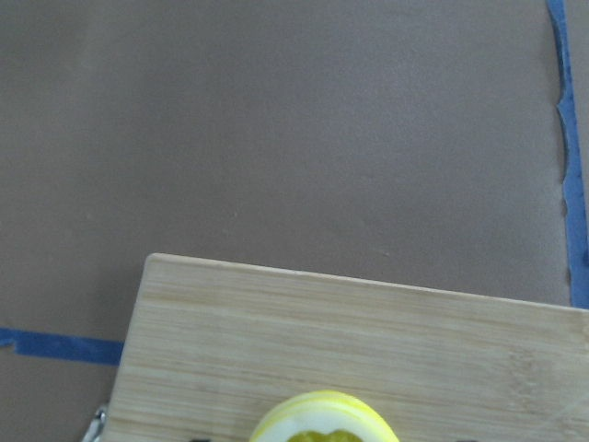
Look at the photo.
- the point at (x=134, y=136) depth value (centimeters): 22
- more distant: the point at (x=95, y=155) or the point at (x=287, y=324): point at (x=95, y=155)
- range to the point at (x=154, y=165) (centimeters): 21
